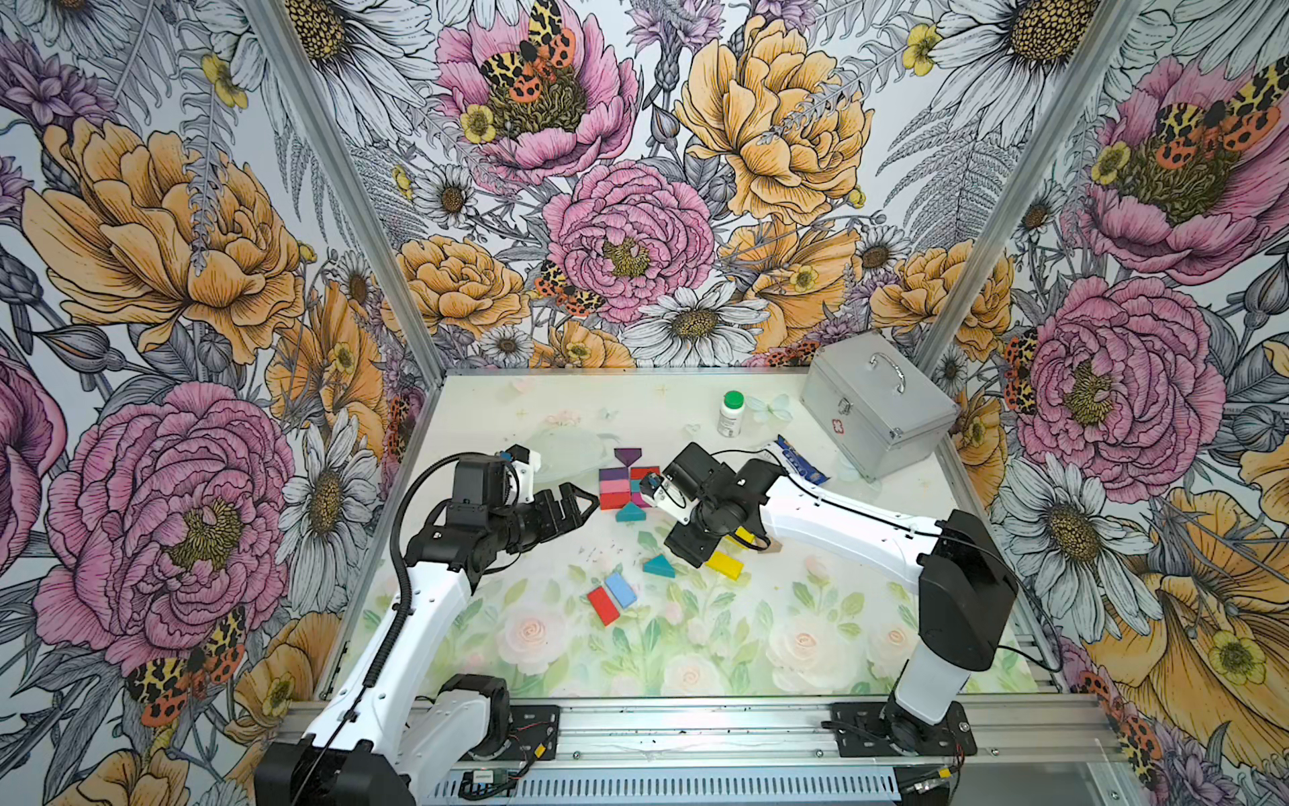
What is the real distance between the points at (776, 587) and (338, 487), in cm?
79.5
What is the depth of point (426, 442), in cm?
111.3
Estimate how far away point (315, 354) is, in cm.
84.0
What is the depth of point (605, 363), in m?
1.273
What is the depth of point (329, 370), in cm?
87.7
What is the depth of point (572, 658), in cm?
82.6
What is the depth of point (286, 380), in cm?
77.5
